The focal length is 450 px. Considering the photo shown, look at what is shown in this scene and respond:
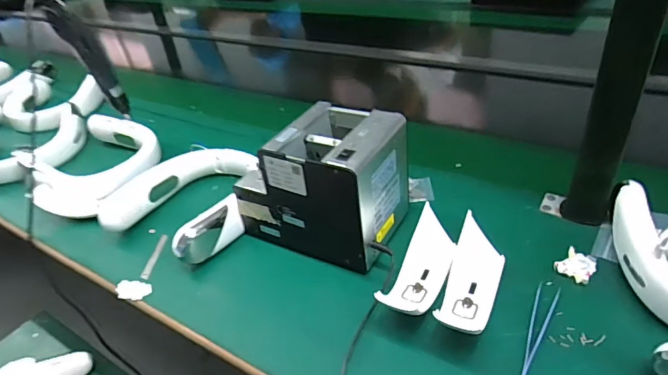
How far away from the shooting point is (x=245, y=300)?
1.800 ft

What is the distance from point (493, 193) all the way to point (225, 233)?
0.369 meters

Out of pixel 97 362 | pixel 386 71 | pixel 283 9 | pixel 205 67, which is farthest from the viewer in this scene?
pixel 205 67

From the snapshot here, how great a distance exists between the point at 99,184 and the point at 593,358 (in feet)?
2.277

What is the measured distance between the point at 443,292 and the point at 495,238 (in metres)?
0.116

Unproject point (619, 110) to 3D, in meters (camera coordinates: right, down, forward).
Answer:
(0.283, -0.076, 0.444)

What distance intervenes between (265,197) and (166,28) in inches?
83.60

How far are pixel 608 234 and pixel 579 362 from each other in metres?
0.177

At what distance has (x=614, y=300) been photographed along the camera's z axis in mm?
454

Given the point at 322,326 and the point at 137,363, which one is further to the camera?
the point at 137,363

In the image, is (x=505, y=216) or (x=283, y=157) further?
(x=505, y=216)

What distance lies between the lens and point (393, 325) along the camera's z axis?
45.8 cm

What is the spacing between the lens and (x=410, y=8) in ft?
5.273

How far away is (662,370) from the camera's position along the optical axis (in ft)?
1.212

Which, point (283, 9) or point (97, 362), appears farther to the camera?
point (283, 9)

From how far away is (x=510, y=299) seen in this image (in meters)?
0.464

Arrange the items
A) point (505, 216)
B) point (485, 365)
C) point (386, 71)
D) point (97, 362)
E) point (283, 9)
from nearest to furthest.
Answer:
point (485, 365) → point (505, 216) → point (97, 362) → point (283, 9) → point (386, 71)

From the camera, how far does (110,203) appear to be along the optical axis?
0.616m

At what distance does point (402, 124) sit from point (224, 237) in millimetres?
268

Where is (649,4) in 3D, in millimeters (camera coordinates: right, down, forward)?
(276, -160, 391)

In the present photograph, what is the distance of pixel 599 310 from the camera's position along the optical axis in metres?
0.448

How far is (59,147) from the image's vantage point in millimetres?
814

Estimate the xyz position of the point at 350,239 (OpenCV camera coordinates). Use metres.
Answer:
(0.018, 0.058, 0.493)
